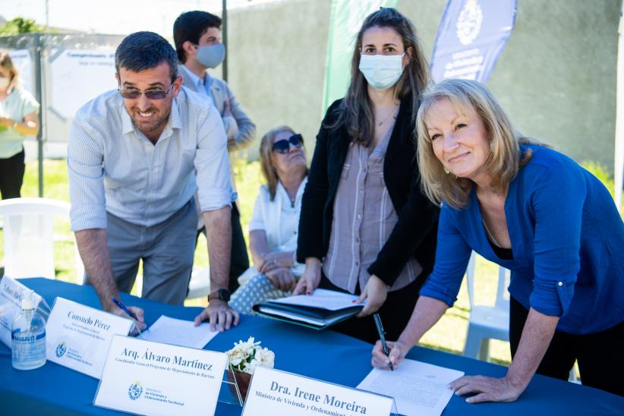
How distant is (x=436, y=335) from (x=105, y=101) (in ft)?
9.13

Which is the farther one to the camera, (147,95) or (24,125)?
(24,125)

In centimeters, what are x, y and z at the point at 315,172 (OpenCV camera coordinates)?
(1, -14, 243)

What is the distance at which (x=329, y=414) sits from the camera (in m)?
1.24

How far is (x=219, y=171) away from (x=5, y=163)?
3.90 metres

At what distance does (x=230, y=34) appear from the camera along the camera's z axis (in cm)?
876

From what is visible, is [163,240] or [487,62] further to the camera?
[487,62]

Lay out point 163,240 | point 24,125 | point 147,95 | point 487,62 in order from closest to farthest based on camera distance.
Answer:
point 147,95 < point 163,240 < point 487,62 < point 24,125

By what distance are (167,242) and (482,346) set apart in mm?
1658

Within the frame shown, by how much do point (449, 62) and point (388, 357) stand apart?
2.56 meters

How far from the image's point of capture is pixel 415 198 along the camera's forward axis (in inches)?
85.2

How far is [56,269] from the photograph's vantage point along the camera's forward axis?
209 inches

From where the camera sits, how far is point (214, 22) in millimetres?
3654

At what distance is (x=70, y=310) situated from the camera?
70.3 inches

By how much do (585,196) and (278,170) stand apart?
2.15 m

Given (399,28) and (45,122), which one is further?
(45,122)

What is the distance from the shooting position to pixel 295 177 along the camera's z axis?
3.48 m

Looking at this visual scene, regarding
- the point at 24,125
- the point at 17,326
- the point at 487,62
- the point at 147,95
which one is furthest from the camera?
the point at 24,125

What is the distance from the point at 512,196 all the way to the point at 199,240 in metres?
5.48

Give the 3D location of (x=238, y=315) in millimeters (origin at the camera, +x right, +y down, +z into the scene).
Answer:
(-250, 366, 2088)

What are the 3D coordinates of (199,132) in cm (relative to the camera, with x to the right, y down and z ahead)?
(-44, -29, 237)

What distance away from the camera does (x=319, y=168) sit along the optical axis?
242 cm

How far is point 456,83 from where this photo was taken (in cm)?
157
